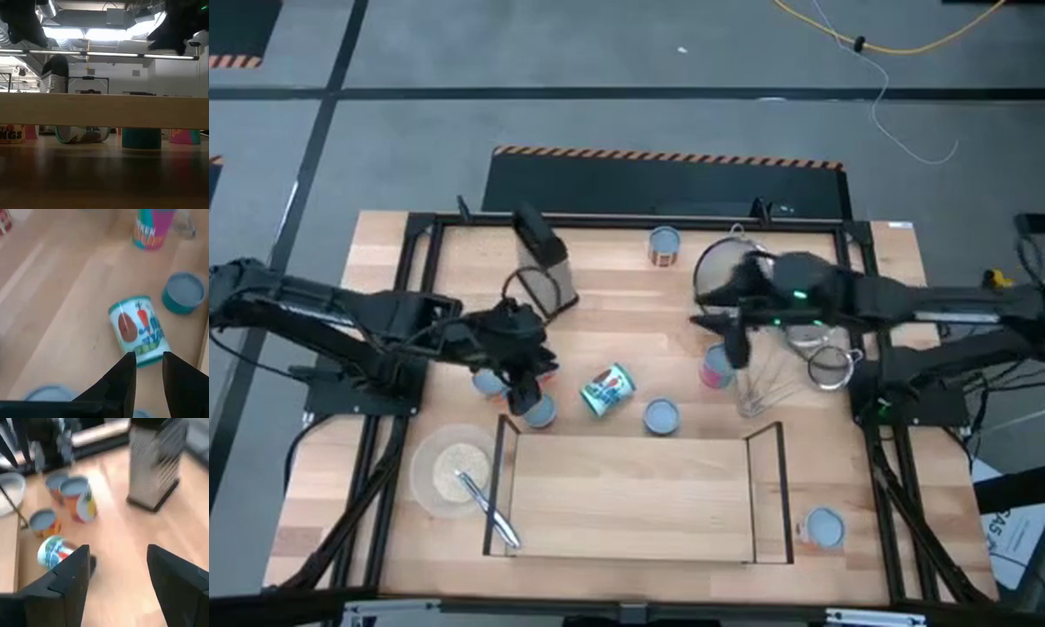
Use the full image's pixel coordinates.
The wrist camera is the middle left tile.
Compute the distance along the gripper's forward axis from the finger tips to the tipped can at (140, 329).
Roughly 137 mm.
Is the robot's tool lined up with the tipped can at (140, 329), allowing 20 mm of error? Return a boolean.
False
